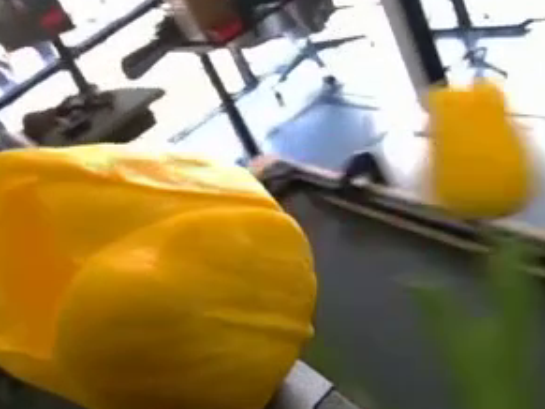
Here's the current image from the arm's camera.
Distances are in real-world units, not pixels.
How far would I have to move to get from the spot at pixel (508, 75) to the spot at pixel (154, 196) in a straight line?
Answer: 3.12 meters or so.
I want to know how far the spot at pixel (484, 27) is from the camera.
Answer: It's 3.52 meters away.
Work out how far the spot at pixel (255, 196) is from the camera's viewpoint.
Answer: About 0.09 meters.
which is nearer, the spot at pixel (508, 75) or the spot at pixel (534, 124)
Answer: Looks like the spot at pixel (534, 124).
